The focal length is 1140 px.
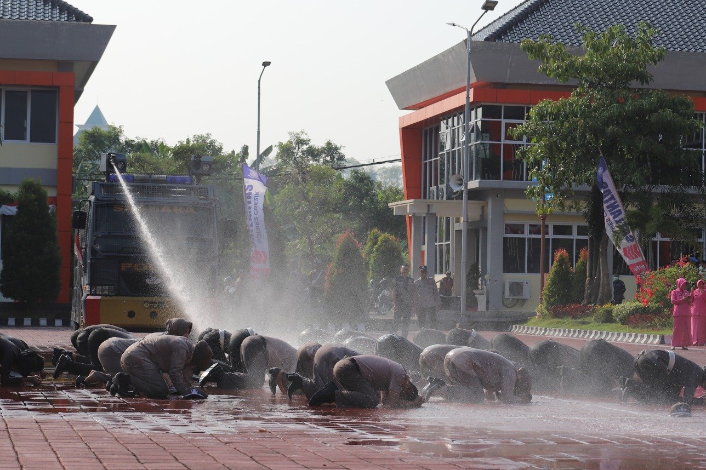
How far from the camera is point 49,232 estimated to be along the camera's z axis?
106 ft

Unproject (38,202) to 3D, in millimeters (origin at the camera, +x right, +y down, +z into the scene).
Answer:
(-8900, -922, 32375)

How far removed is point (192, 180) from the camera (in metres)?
21.3

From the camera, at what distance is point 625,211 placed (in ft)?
99.9

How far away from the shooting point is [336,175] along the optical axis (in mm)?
71224

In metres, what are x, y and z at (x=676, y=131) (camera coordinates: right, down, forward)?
(8.75, -2.81, 30.89)

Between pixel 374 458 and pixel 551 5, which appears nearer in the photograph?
pixel 374 458

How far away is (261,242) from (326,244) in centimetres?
4630

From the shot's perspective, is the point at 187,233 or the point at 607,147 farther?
the point at 607,147

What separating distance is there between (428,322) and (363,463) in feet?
64.0

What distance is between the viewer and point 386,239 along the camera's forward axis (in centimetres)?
4315

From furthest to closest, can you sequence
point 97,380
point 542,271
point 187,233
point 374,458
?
point 542,271
point 187,233
point 97,380
point 374,458

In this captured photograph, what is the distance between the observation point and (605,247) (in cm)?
3275

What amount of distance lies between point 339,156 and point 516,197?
1422 inches

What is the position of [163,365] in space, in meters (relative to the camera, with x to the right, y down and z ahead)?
(-1.96, 1.35, 11.87)

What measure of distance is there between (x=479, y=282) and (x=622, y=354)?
2830cm

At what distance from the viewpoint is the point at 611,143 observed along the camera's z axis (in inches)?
1237

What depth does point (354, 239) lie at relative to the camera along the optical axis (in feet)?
122

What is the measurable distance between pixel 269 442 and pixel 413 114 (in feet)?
137

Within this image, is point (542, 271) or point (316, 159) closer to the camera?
point (542, 271)

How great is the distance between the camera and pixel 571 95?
105 feet

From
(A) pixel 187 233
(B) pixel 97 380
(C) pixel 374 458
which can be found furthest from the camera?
(A) pixel 187 233

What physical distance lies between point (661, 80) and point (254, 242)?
21711 mm
